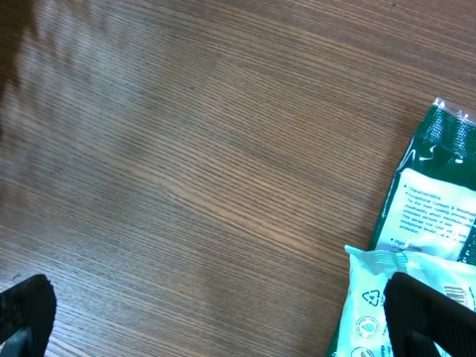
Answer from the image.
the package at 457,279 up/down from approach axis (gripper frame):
0.061 meters down
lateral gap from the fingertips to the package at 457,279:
0.137 meters right
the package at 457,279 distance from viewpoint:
0.184 meters
